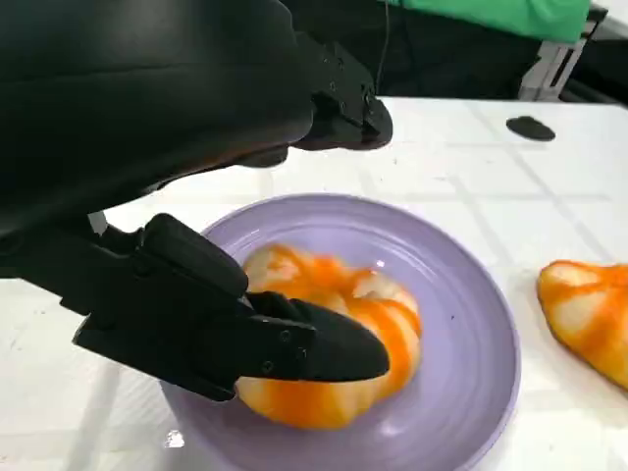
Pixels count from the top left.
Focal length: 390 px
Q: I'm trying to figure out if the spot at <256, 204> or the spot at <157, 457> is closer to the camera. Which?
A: the spot at <157, 457>
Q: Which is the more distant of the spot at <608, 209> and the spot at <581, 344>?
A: the spot at <608, 209>
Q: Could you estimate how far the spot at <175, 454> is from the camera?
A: 0.173 meters
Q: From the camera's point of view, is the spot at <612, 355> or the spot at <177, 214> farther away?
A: the spot at <177, 214>
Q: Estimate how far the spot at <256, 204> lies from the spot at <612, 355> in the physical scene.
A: 0.228 meters
